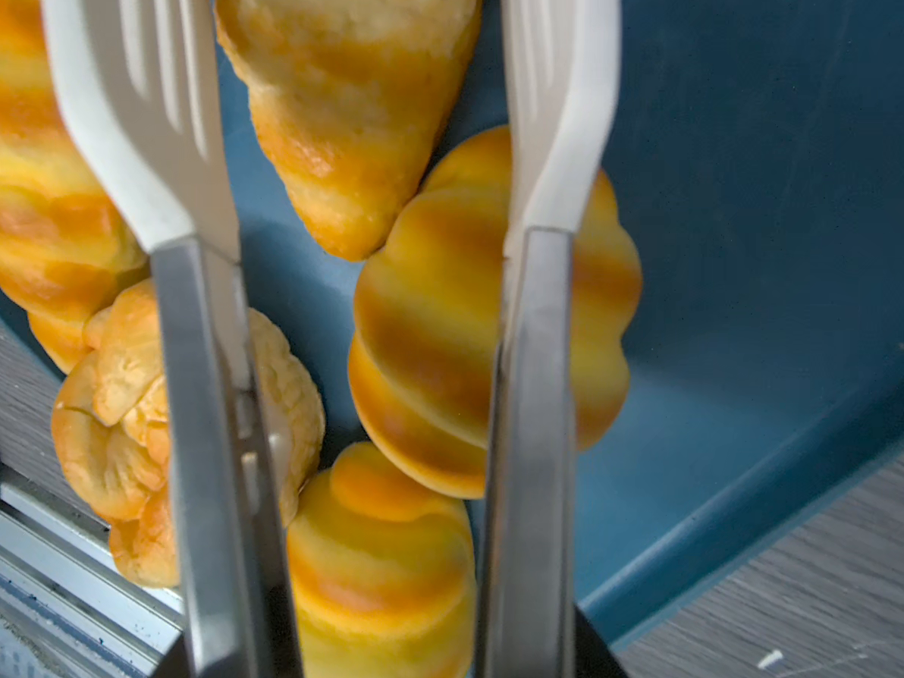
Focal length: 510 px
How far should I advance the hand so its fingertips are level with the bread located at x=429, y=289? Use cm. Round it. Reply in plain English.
Projected onto the approach axis, the distance from the fingertips to the bread located at x=429, y=289 comes to 3 cm.
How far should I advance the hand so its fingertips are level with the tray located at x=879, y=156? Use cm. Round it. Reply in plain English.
Projected onto the approach axis, the distance from the fingertips to the tray located at x=879, y=156 comes to 5 cm.
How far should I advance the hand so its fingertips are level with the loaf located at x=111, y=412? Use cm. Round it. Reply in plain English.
Projected onto the approach axis, the distance from the fingertips to the loaf located at x=111, y=412 comes to 5 cm.
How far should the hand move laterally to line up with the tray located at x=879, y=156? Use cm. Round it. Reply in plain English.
The lateral move that lines the hand up with the tray located at x=879, y=156 is 11 cm right.
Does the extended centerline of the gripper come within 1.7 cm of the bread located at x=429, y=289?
no
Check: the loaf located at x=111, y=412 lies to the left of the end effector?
yes
